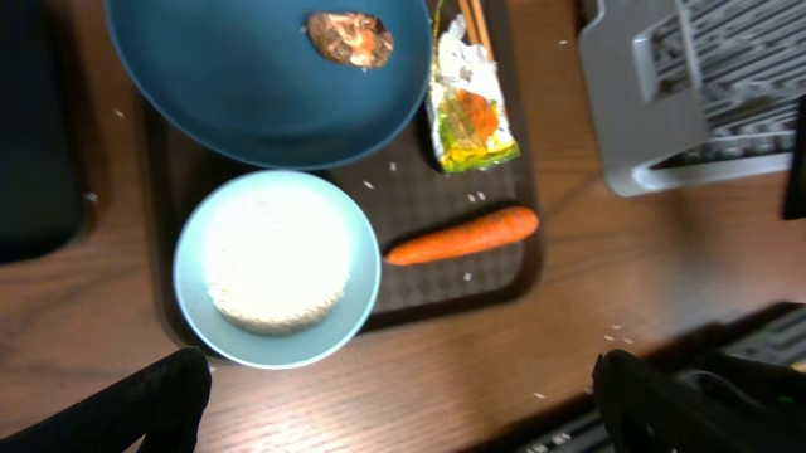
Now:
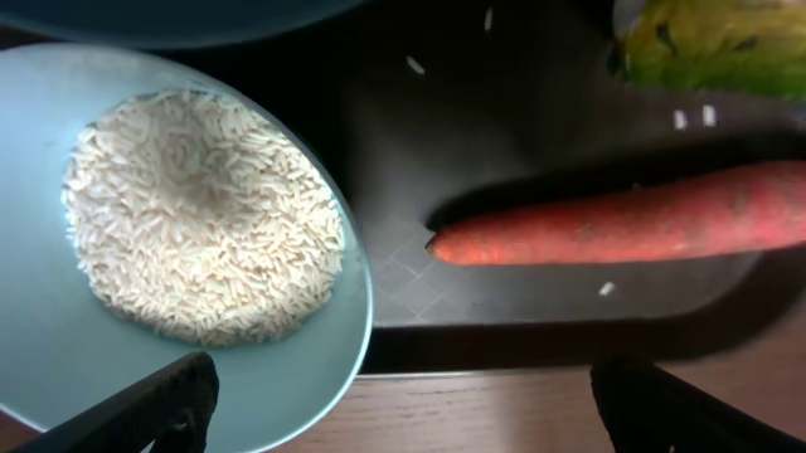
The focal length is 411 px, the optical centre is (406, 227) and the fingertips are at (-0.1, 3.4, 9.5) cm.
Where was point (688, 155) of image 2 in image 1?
[479, 210]
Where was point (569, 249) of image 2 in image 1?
[445, 247]
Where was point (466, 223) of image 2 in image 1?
[401, 244]
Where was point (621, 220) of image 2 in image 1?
[460, 232]
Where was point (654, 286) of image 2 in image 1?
[487, 272]
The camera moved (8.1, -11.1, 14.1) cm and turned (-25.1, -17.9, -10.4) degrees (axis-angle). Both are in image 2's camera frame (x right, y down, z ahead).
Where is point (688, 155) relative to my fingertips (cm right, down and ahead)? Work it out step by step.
In image 1: (479, 210)
Lens distortion: small
With the camera's turn undone = (479, 210) rotated by (25.1, 17.9, 10.4) degrees = (667, 30)
Parallax in y = 30 - 155 = -125 px
Pixels from centre = 30 - 227 = -197 px
Depth = (focal length * move down - pixels from centre * move ahead) / parallax = (411 * (-11.1) - (-197) * 14.1) / (-125) = (-4562.1 - (-2777.7)) / (-125) = -1784.4 / (-125) = 14.3 cm
Right of the camera: about 10.0 cm
Down from the camera: about -2.5 cm
Offset = (right, down, depth) - fingertips = (10.0, -2.5, 14.3) - (-0.1, 3.4, 9.5) = (10.1, -5.9, 4.8) cm
If I closed now, would that point be between the fingertips? no
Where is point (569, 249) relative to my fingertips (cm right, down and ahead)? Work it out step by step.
In image 1: (445, 247)
Lens distortion: small
With the camera's turn undone = (445, 247) rotated by (25.1, 17.9, 10.4) degrees = (607, 73)
Parallax in y = 73 - 249 = -176 px
Pixels from centre = 73 - 227 = -154 px
Depth = (focal length * move down - pixels from centre * move ahead) / parallax = (411 * (-11.1) - (-154) * 14.1) / (-176) = (-4562.1 - (-2171.4)) / (-176) = -2390.7 / (-176) = 13.6 cm
Right of the camera = (x - centre x) * depth / focal length = (569 - 406) * 13.6 / 411 = 5.4 cm
Down from the camera = (y - centre y) * depth / focal length = (249 - 227) * 13.6 / 411 = 0.7 cm
Offset = (right, down, depth) - fingertips = (5.4, 0.7, 13.6) - (-0.1, 3.4, 9.5) = (5.5, -2.7, 4.1) cm
If I closed now, would that point be between the fingertips? no
